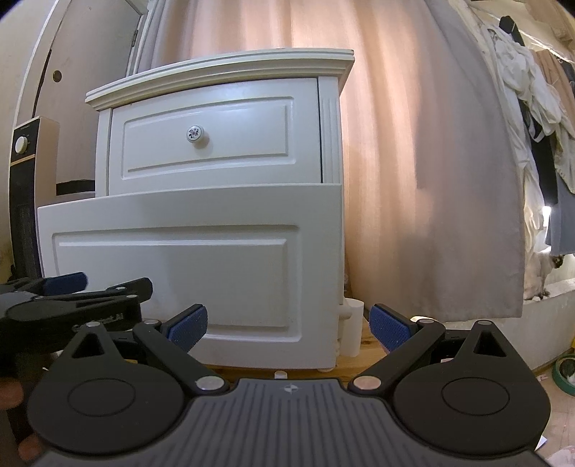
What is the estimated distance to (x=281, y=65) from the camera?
1.157 ft

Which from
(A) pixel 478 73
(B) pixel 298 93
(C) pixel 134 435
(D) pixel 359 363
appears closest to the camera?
(C) pixel 134 435

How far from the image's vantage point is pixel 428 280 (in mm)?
843

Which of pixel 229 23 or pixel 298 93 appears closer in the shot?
pixel 298 93

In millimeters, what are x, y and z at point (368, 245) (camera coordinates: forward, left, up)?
(838, -264, -3)

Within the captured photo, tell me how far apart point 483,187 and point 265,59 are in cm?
80.7

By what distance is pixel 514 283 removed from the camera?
0.697 metres

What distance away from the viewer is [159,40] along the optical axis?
27.14 inches

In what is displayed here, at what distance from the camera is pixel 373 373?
0.060 metres

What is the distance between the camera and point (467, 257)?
0.772 meters

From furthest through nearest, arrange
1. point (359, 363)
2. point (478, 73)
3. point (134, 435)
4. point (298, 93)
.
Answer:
point (478, 73), point (359, 363), point (298, 93), point (134, 435)

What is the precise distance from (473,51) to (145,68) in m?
1.252

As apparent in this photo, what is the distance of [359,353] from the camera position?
512mm

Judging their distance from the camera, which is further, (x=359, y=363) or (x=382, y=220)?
(x=382, y=220)

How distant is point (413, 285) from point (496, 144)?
60.4 centimetres

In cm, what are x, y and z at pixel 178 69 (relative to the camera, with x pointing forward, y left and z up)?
(34.7, 18.2, 29.2)

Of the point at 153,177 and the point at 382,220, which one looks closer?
the point at 153,177

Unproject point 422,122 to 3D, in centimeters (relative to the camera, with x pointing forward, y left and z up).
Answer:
(78.3, -47.7, 43.2)

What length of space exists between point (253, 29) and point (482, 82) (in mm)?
895

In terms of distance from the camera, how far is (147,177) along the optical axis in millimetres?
407

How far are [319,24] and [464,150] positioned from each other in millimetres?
722

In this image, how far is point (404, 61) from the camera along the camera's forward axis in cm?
75.2

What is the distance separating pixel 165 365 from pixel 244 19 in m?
1.166
